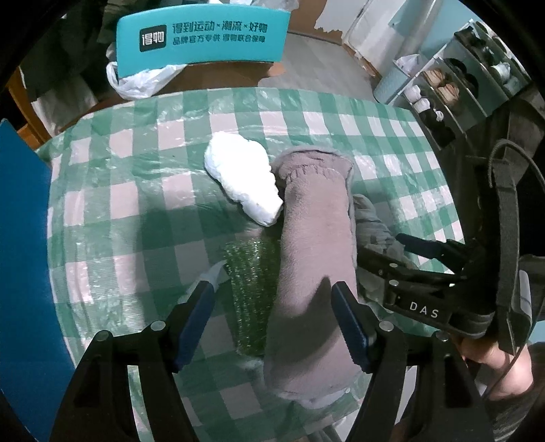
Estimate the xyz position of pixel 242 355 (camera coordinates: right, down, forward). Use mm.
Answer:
(-26, 113, 160)

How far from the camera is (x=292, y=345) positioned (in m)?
0.114

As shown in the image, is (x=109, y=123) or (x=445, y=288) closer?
(x=445, y=288)

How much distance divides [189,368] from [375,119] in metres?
0.410

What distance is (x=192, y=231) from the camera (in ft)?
0.589

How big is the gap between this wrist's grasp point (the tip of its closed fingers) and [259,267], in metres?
0.052

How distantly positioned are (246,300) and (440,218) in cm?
33.7

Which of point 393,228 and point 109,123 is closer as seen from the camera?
point 109,123

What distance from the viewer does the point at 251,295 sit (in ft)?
0.569

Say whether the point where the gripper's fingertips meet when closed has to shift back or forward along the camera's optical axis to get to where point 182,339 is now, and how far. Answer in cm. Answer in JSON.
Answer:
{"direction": "back", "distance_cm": 6.4}

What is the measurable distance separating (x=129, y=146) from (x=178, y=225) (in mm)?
106

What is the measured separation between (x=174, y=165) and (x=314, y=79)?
102.9cm

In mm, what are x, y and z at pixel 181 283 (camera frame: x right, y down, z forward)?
(-78, 47, 164)

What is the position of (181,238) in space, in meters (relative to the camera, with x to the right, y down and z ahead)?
(-0.081, 0.008, 0.174)

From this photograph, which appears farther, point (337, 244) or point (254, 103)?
point (254, 103)

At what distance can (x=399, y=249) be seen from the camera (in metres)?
0.168

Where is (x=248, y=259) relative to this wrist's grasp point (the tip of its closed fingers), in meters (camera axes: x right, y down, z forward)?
(-0.020, -0.008, 0.051)

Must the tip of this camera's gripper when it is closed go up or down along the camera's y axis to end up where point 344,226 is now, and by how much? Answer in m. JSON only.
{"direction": "up", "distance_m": 0.037}

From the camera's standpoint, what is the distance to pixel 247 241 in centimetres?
18.9

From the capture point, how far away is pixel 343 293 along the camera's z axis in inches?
3.89

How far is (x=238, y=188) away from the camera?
6.81 inches

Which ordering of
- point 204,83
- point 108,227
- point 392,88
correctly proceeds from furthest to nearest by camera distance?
point 392,88, point 204,83, point 108,227

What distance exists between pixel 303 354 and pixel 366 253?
0.333ft

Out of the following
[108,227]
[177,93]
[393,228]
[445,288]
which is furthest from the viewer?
[393,228]

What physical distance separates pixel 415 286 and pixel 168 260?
19.2 centimetres

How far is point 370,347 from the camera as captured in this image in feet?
0.212

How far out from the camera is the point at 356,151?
258 millimetres
